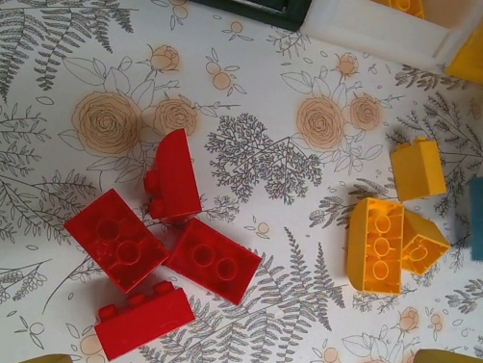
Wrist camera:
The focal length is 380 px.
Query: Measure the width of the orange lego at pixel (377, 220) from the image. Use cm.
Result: 3.6 cm
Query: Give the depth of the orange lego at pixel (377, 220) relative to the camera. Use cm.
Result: 25.8 cm
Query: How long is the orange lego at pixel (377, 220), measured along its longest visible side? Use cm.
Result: 6.3 cm
